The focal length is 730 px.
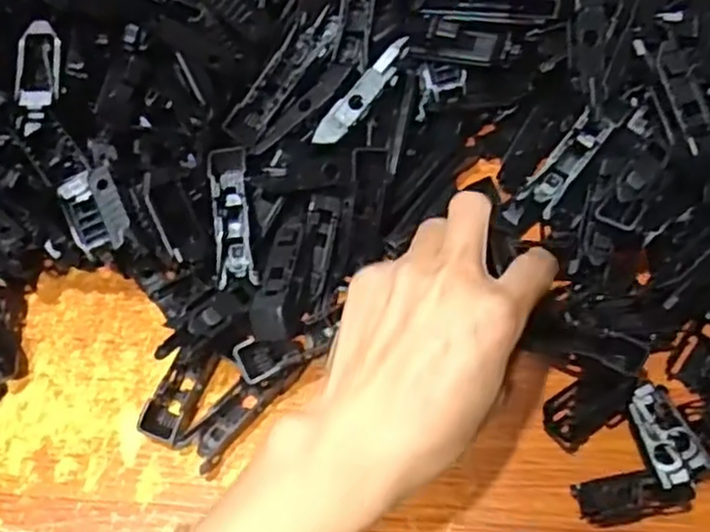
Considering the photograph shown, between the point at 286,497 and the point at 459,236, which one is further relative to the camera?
the point at 459,236

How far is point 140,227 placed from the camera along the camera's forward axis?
342 millimetres

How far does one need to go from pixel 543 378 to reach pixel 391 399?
0.364ft

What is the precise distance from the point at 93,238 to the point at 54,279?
0.205 ft

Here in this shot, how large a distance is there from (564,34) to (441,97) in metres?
0.066

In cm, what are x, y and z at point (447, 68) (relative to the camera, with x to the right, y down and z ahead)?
(4.8, -10.2, 38.3)

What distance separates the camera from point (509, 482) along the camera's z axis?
32.0cm

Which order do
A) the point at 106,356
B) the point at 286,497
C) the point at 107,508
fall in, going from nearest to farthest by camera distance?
the point at 286,497 < the point at 107,508 < the point at 106,356

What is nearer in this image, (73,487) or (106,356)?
(73,487)

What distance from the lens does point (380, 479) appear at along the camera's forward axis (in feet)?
0.844

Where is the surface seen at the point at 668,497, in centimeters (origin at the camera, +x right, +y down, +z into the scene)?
(12.6, 9.3, 30.3)

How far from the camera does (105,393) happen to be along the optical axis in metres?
0.347

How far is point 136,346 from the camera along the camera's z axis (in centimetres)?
35.9

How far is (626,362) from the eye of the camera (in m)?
0.326

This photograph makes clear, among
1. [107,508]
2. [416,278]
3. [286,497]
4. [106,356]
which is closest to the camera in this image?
[286,497]

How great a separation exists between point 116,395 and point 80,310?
0.174ft

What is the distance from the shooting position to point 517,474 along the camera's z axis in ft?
1.053

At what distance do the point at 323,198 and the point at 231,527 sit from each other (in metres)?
0.162

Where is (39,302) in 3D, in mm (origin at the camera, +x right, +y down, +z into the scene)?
(-165, 19, 373)

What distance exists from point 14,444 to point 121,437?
51mm

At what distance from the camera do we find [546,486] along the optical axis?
319 millimetres

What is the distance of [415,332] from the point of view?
10.67 inches
